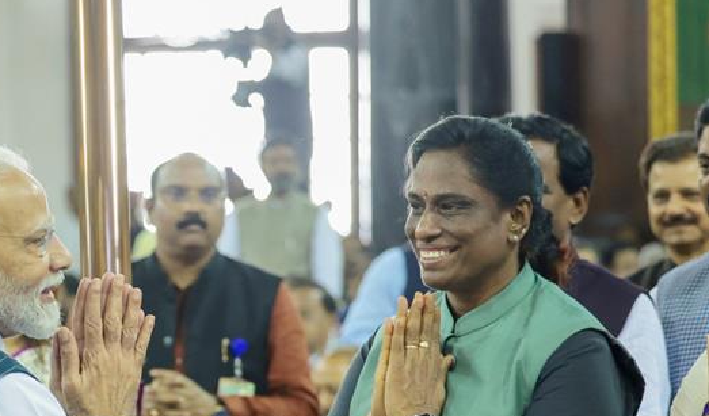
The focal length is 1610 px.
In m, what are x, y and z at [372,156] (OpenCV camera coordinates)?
(0.10, -0.31, 9.55)

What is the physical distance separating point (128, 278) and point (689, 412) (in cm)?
114

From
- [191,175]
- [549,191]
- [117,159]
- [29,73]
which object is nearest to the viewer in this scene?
[117,159]

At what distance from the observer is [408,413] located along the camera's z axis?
2752 millimetres

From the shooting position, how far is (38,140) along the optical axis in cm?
1452

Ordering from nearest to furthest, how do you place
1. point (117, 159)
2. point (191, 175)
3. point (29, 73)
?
point (117, 159) → point (191, 175) → point (29, 73)

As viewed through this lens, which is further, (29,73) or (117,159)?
(29,73)

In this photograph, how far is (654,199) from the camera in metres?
4.84

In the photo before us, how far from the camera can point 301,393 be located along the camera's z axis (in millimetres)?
4475

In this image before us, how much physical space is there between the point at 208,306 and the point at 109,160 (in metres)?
1.96

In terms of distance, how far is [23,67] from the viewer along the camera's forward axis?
14.5 m

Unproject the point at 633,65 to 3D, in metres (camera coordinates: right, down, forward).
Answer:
(1.87, -0.96, 10.84)

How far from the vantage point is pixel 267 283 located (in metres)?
4.58

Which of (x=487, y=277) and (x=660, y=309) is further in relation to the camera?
(x=660, y=309)

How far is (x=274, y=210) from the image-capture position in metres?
9.15

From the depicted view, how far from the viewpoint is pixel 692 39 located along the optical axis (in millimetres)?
10271

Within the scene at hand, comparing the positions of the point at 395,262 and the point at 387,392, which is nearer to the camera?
the point at 387,392

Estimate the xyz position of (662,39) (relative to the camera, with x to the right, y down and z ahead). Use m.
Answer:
(1.98, -1.08, 10.39)

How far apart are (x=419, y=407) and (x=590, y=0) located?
872cm

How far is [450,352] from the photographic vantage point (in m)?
2.88

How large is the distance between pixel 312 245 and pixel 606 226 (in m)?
2.36

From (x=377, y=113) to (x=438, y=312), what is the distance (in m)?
6.73

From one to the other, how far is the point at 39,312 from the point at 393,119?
22.6ft
